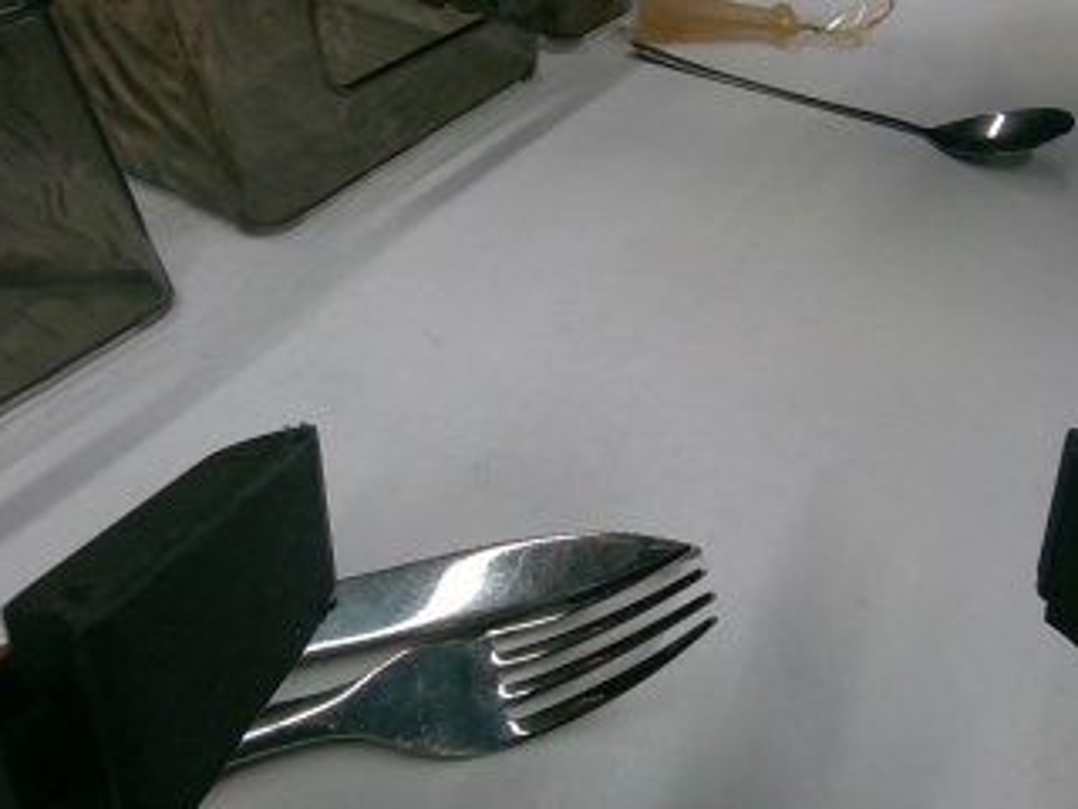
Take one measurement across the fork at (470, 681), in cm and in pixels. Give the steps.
True span ≈ 2.0 cm
Edge pixels: (460, 641), (490, 751)
Span in pixels = √((490 − 460)² + (751 − 641)²) = 114 px
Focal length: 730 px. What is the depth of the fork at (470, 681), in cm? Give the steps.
Distance from the camera = focal length × true span ÷ span in pixels = 730 × 2.0 ÷ 114 = 12.8 cm
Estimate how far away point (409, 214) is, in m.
0.233
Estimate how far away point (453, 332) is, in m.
0.200
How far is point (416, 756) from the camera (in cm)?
12.8
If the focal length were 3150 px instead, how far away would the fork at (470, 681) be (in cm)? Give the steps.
Distance from the camera = focal length × true span ÷ span in pixels = 3150 × 2.0 ÷ 114 = 55.3 cm
